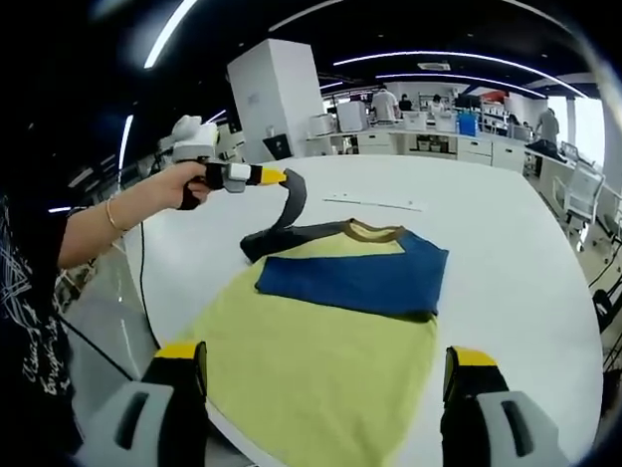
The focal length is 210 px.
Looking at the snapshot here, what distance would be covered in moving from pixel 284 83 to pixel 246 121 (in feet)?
2.87

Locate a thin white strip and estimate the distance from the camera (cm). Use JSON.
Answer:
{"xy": [375, 201], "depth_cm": 55.9}

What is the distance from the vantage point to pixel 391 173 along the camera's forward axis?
746 mm

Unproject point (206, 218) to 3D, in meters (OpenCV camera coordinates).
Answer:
(-0.431, -0.067, 0.790)

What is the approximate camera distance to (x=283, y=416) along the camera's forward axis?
164mm

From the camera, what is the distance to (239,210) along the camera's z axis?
2.462 feet

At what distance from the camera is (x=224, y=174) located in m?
0.27

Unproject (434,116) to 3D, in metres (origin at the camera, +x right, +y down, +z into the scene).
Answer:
(1.321, -1.331, 1.752)

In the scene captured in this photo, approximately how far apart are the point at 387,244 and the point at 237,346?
316mm

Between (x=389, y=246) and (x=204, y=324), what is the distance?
367mm

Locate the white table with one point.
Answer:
[511, 284]

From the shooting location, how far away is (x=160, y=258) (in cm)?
59.1

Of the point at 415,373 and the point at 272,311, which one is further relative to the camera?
the point at 272,311

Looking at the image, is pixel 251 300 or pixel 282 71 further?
pixel 282 71

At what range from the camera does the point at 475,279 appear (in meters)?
0.26

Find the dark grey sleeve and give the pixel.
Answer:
[291,209]

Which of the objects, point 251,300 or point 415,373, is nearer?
point 415,373

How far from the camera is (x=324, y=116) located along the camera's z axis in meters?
2.40

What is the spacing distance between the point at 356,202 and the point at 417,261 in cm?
29.4

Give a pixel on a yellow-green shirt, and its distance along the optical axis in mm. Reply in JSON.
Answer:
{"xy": [320, 364], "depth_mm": 216}

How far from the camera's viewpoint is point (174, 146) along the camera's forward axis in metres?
0.24
